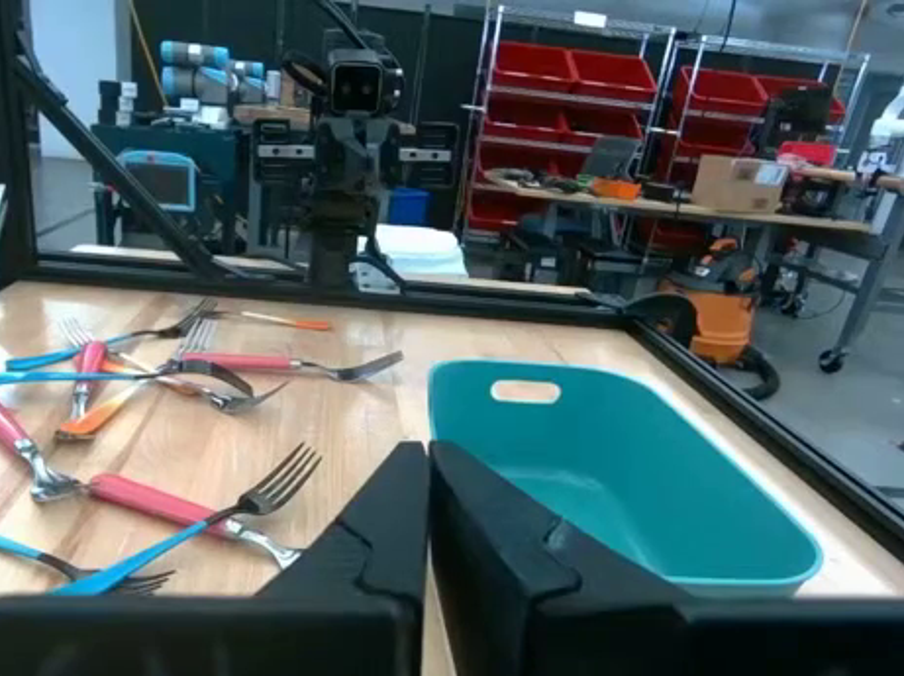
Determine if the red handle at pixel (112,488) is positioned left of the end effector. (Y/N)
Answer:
Y
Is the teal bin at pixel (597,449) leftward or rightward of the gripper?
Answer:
right
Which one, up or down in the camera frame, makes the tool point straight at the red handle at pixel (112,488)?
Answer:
down
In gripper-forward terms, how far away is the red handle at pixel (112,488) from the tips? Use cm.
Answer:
21.9
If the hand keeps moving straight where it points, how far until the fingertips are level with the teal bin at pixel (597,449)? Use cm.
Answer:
27.0
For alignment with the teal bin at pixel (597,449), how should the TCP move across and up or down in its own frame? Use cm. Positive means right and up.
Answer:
[14.1, -14.9]
